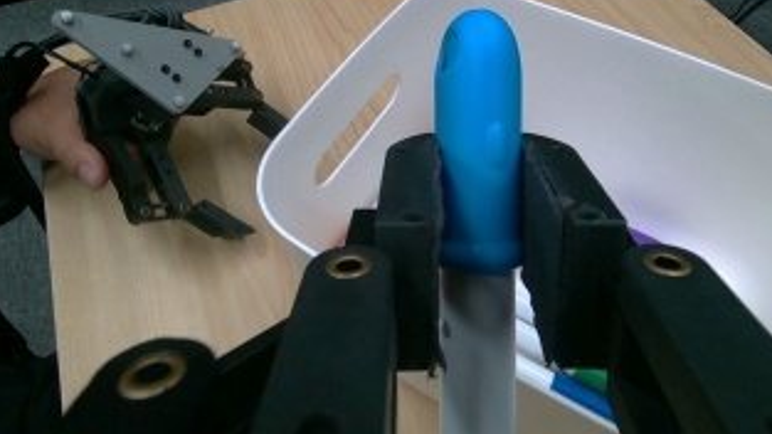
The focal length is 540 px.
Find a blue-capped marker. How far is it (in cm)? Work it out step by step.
Pixel: (479, 60)
Opposite edges: (437, 141), (519, 141)
Apparent span = 519 − 437 = 82 px
Physical span ≈ 1.4 cm
Distance from the camera = focal length × physical span ÷ apparent span = 540 × 1.4 ÷ 82 = 9.2 cm
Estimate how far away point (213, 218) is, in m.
0.333
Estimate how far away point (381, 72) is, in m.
0.290
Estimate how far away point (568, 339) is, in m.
0.073
